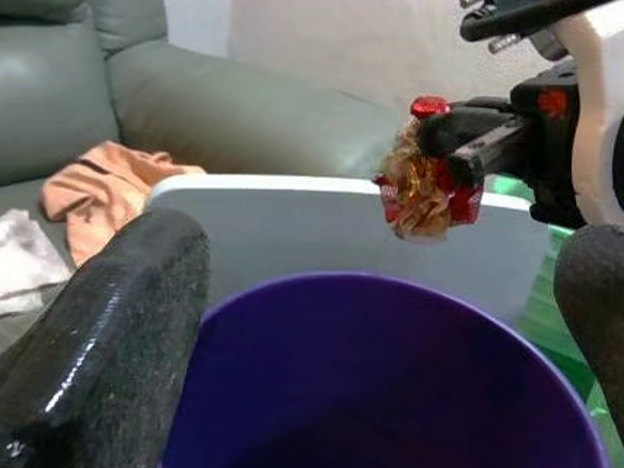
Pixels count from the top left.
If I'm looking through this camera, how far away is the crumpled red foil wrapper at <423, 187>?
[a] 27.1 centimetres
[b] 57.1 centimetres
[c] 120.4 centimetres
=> a
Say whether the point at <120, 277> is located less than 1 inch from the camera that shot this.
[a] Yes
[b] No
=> b
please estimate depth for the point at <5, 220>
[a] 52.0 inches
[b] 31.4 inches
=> b
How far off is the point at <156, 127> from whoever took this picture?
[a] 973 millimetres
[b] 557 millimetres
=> a
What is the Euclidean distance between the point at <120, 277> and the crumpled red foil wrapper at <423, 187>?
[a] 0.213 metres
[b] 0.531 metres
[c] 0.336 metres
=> a
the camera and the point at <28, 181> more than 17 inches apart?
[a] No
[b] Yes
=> b
